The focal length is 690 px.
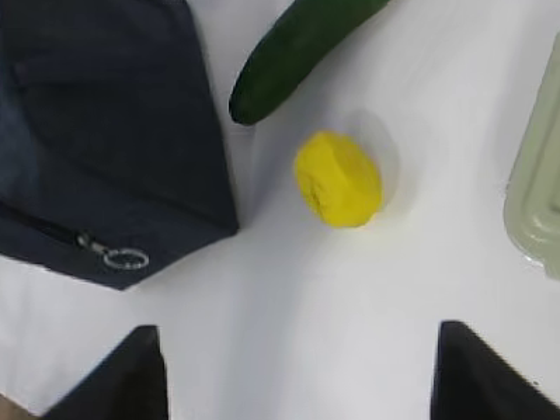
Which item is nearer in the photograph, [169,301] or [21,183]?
[21,183]

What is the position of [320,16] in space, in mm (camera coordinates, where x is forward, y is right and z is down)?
(468, 28, -131)

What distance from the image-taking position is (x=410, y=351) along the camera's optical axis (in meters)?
0.42

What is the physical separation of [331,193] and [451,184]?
0.244 ft

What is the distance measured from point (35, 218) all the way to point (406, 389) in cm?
24.4

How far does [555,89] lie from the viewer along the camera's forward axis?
34.1cm

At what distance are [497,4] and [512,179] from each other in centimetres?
14.5

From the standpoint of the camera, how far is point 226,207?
1.615ft

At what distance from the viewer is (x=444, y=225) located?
0.42 metres

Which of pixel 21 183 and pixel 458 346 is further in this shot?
pixel 21 183

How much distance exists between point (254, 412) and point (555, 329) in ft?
0.69

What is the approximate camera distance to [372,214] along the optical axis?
44.0cm

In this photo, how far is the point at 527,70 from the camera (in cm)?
41.4

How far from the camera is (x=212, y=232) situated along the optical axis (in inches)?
19.28

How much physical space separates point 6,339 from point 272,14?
386mm

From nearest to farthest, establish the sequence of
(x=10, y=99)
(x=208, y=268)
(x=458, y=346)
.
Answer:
(x=458, y=346) < (x=10, y=99) < (x=208, y=268)

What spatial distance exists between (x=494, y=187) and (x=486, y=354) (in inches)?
12.74

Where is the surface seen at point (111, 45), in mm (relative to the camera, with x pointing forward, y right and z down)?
(458, -110, -107)

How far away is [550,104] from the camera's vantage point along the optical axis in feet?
1.12

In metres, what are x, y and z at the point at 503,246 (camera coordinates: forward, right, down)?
(0.397, 0.130, 0.021)

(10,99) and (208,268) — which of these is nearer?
(10,99)

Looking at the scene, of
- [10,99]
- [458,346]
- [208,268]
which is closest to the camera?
[458,346]

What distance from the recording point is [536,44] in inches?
16.34
